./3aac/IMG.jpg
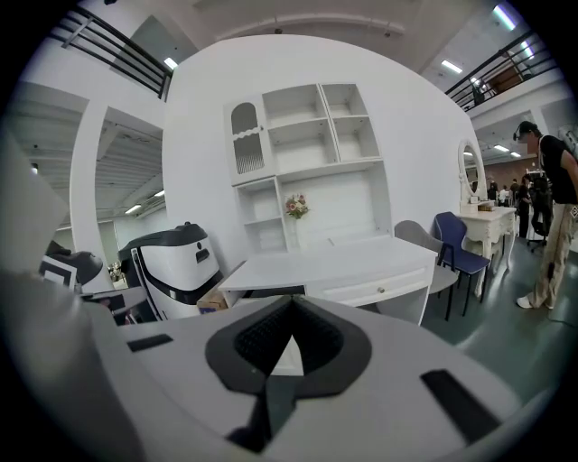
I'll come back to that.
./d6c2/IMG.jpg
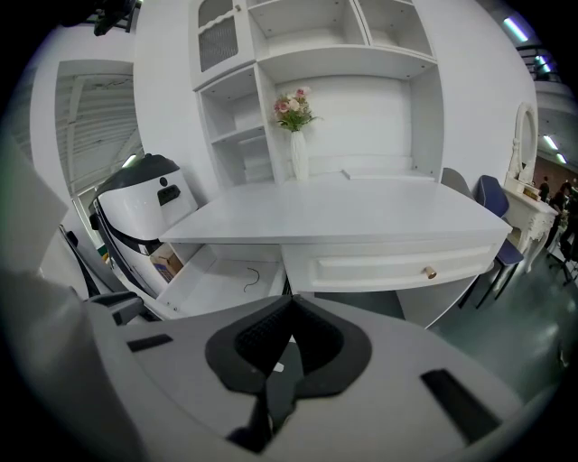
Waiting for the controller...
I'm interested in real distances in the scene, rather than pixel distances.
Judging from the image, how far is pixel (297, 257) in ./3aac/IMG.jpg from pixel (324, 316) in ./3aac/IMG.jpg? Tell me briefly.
Around 712 millimeters.
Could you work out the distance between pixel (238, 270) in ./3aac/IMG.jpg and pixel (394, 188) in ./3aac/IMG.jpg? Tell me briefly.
About 1322 millimeters apart.
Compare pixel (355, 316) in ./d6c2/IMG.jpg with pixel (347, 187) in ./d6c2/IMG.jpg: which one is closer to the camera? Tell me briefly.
It's pixel (355, 316) in ./d6c2/IMG.jpg.
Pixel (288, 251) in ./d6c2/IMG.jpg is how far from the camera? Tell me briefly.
It's about 246 millimeters away.
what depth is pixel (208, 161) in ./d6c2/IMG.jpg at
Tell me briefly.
Roughly 777 millimeters.
